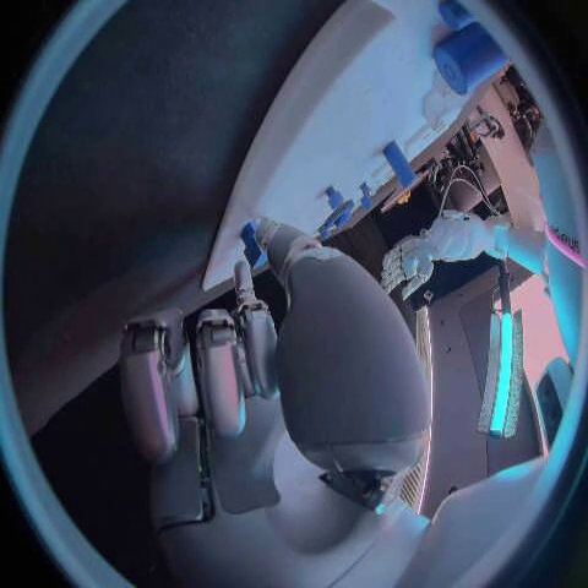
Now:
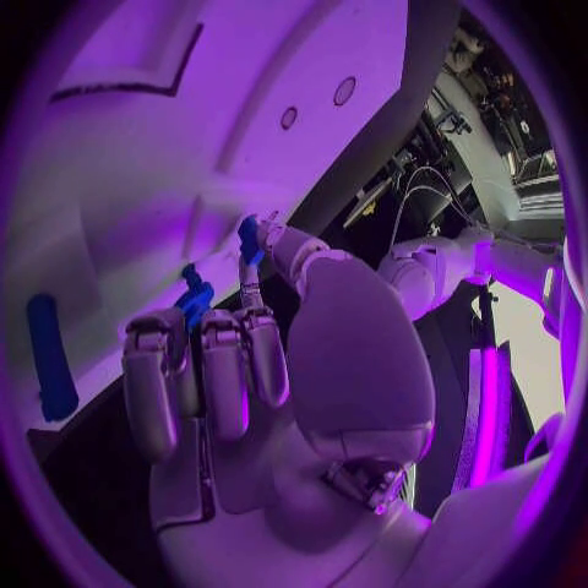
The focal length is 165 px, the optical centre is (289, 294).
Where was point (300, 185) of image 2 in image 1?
hidden
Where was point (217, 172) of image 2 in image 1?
[404, 145]
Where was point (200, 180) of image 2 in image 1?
[401, 145]
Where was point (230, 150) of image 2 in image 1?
[411, 140]
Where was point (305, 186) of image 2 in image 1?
hidden
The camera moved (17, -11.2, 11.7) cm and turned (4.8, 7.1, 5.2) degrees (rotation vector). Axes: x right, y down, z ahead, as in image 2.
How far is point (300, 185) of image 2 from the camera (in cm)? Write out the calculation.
In image 1: hidden, so can't triangulate
Estimated depth ≈ 16.9 cm
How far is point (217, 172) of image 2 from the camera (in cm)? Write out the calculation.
In image 1: (404, 145)
Lens distortion: too large to triangulate
Estimated depth ≈ 8.1 cm
